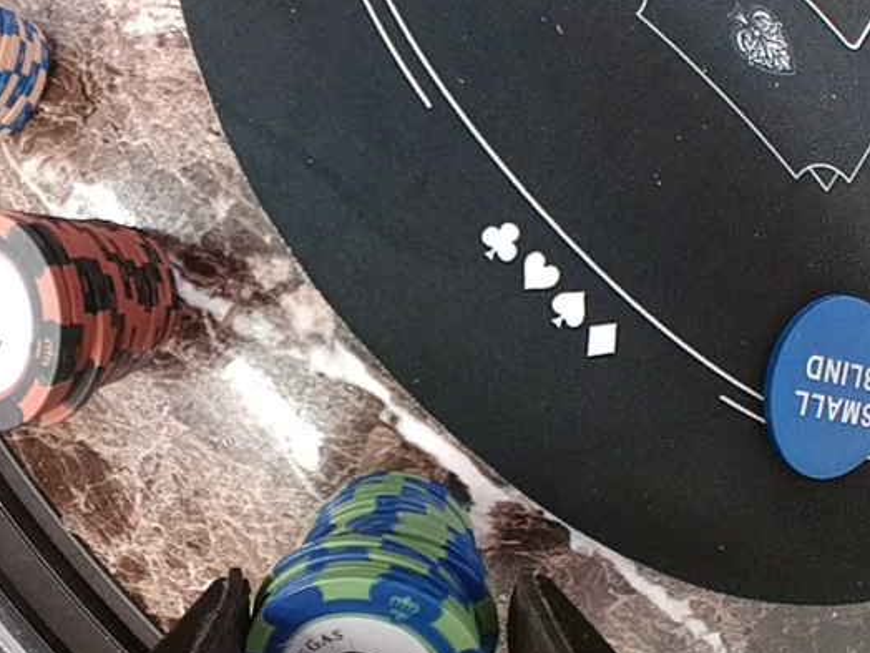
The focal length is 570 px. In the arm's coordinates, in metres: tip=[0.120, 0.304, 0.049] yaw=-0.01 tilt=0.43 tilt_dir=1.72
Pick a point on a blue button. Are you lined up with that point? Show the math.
Blue button: at (832, 389)
Spot straight below the gripper: (382, 605)
Error right in the picture ≈ 0.114 m
Error up in the picture ≈ 0.032 m
Picture right, in the arm's axes = (cos(yaw), sin(yaw)) = (cos(-0.01), sin(-0.01)) = (1.000, -0.010)
Picture up, in the arm's axes = (-sin(yaw), cos(yaw)) = (0.010, 1.000)
Move = error right × picture right + error up × picture up = 0.114 × (1.000, -0.010) + 0.032 × (0.010, 1.000) = (0.114, 0.031) m
Goal = tip + move = (0.120, 0.304) + (0.114, 0.031) = (0.234, 0.335) m
Length of the move = √(0.114² + 0.031²) = 0.118 m
Lined up (within 0.02 m)? 0.118 ≥ 0.02, so no
